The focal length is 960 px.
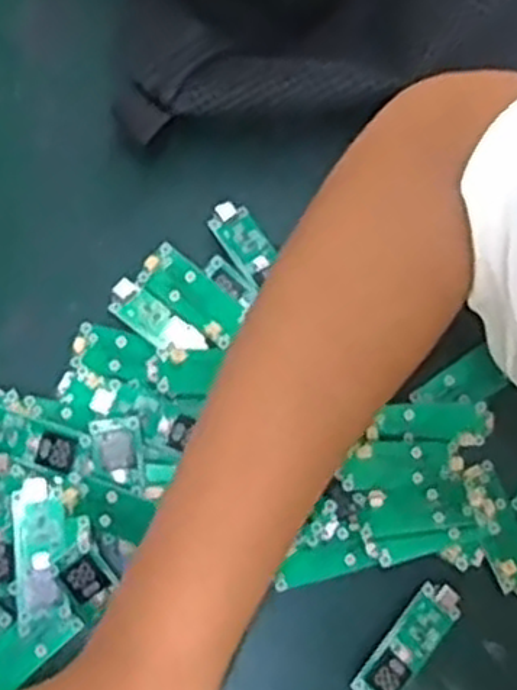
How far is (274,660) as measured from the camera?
0.368 metres

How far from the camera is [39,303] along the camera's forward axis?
39.2 cm

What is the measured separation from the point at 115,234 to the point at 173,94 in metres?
0.062

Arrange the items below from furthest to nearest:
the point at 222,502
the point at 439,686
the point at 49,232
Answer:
the point at 49,232 > the point at 439,686 > the point at 222,502

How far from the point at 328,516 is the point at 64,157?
0.185 metres

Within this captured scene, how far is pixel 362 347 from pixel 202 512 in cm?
7.6

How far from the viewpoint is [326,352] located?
32.1 centimetres

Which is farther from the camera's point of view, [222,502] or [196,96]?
[196,96]

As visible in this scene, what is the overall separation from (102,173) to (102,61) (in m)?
0.051

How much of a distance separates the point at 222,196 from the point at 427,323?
12.2 centimetres

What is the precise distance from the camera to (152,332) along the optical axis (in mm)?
384

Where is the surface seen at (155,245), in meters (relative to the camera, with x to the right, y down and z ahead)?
(-0.043, -0.041, 0.397)

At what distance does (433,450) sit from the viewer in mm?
378

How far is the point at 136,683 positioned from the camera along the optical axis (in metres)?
0.277

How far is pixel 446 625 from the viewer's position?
364 mm

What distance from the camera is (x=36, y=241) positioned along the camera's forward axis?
39.7cm

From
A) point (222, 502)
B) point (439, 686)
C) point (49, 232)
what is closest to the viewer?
point (222, 502)

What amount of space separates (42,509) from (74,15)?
0.215 meters

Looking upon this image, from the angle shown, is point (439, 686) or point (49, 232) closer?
point (439, 686)

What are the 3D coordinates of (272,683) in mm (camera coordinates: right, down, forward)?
(5, 129, 366)

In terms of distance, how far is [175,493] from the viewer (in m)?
0.314

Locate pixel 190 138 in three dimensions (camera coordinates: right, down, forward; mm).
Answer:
(-29, -88, 405)

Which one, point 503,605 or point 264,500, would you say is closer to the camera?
point 264,500
